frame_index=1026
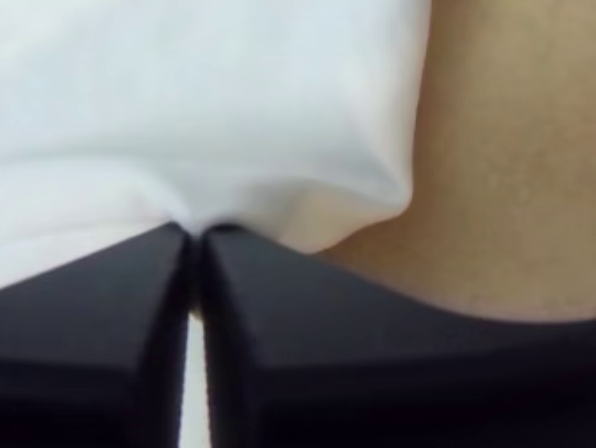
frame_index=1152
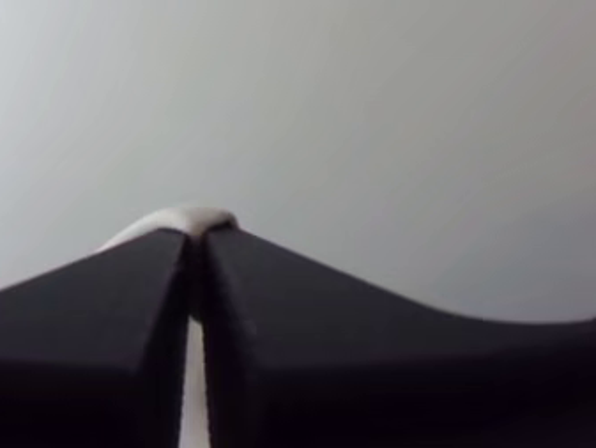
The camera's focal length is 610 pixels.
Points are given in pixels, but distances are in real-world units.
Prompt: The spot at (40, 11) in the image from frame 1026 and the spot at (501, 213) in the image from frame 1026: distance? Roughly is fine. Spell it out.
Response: Six inches

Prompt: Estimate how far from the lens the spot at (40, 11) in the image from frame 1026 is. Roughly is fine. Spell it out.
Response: Seven inches

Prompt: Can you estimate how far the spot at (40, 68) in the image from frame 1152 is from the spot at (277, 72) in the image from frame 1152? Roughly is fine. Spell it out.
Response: Twelve inches

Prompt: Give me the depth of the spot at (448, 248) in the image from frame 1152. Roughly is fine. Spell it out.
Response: Twenty-four inches

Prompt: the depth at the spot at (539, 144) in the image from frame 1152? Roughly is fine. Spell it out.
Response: Twenty-two inches

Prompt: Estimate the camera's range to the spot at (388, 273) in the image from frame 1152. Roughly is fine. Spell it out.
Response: Twenty-five inches

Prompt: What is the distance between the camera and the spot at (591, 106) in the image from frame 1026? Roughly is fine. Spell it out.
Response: Five inches

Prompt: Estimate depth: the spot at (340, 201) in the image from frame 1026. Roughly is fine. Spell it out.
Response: Six inches

